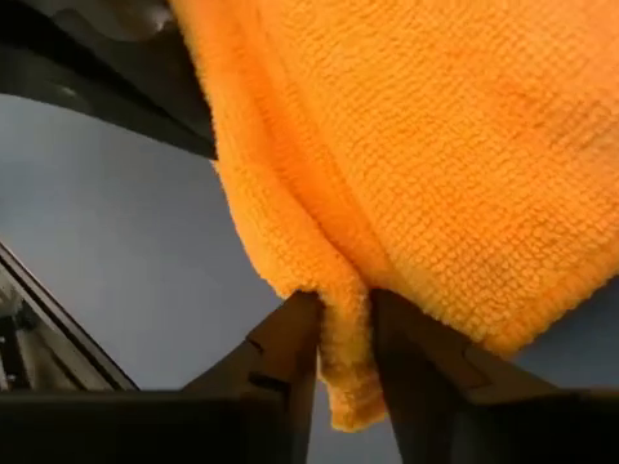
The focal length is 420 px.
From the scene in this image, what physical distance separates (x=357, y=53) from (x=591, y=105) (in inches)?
2.17

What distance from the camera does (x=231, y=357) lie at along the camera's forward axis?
6.7 centimetres

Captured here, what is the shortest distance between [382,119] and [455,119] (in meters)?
0.018

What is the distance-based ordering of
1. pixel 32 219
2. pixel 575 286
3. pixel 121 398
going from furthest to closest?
1. pixel 32 219
2. pixel 575 286
3. pixel 121 398

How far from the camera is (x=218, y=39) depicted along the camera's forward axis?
0.383 feet

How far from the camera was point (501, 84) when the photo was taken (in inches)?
3.89

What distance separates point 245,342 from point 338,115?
6.9 centimetres

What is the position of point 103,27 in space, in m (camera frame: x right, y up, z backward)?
(-0.049, 0.048, -0.097)

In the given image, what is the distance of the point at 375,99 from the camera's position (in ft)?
0.361

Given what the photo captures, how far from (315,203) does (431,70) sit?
0.045m

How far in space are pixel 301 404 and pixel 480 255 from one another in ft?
0.182

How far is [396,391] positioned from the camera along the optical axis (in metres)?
0.092

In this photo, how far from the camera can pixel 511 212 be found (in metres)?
0.099

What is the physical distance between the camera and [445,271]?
0.104 meters

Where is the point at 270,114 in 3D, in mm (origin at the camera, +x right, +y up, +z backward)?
(-11, 34, -120)

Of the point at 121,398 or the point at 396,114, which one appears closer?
the point at 121,398

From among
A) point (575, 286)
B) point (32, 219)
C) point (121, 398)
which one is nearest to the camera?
point (121, 398)

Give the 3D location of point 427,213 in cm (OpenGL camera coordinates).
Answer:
(2.9, 0.5, -10.6)

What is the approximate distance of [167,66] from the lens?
0.357ft

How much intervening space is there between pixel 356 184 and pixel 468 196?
2.8 centimetres

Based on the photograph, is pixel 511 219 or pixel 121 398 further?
pixel 511 219

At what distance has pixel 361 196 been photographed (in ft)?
0.370

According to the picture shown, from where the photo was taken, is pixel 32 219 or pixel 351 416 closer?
pixel 351 416
